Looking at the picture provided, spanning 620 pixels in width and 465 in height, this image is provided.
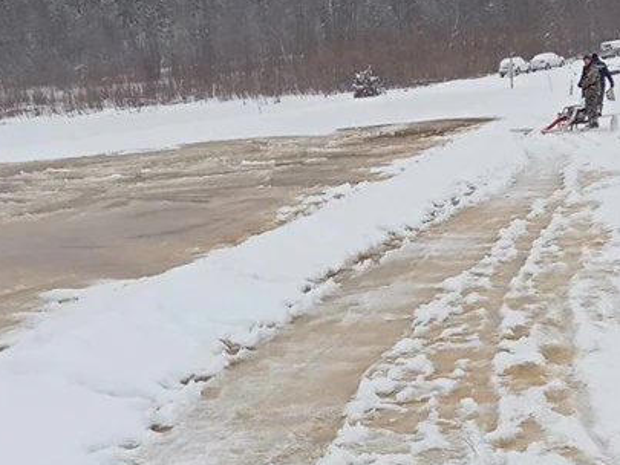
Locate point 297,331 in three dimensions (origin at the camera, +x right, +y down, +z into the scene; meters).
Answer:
(-0.11, 0.84, 8.11)

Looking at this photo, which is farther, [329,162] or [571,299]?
[329,162]

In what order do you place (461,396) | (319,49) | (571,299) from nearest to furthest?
(461,396), (571,299), (319,49)

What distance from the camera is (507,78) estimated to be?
45.5 m

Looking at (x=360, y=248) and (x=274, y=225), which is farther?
(x=274, y=225)

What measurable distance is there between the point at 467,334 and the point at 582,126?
52.1ft

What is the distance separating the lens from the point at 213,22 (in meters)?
76.4

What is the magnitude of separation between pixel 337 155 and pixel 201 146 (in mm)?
7529

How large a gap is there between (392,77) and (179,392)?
4608 cm

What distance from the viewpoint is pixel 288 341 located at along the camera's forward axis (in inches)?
308

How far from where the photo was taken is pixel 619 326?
713 cm

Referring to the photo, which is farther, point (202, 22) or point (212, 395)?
point (202, 22)

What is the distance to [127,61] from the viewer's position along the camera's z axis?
71.5m

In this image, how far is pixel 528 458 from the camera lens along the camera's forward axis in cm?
497

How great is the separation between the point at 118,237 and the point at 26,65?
220ft

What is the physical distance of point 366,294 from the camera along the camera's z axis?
9170 mm

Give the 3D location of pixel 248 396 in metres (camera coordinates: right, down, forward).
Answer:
(-0.42, 1.13, 6.49)

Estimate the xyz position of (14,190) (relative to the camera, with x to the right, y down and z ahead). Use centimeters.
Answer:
(-663, -95, 2108)

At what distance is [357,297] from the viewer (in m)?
9.09

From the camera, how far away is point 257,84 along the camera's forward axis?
51738 millimetres

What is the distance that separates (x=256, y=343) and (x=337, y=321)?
0.85m

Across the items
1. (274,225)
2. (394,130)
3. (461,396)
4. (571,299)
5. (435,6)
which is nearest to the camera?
(461,396)

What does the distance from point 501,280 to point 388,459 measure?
14.1 ft
